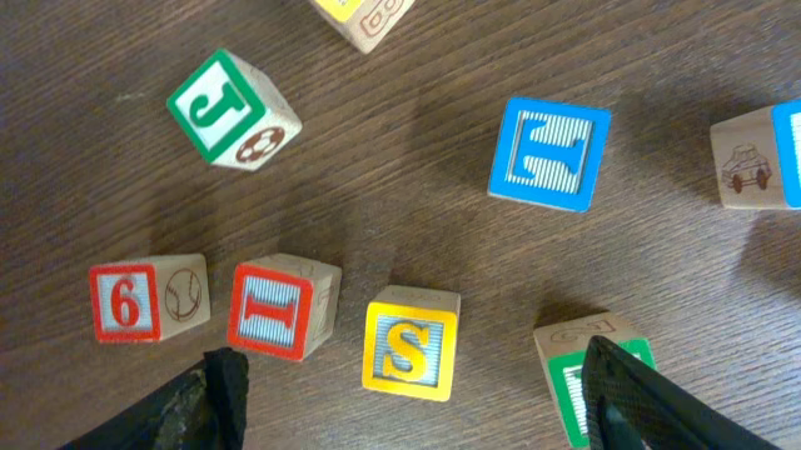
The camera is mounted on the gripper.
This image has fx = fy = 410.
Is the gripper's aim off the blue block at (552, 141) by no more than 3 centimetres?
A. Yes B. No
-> B
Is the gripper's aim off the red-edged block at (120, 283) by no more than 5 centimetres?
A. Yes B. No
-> B
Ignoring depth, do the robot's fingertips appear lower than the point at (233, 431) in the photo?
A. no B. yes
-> A
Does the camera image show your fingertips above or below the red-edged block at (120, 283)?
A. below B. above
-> A
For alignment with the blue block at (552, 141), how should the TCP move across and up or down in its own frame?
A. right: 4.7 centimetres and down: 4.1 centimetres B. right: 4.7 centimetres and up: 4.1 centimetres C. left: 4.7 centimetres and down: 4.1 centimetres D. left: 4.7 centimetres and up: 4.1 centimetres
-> B
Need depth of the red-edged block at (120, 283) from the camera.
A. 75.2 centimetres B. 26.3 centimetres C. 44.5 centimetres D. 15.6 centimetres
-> D
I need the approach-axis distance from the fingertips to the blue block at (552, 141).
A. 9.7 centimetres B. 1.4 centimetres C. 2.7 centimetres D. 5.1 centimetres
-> D
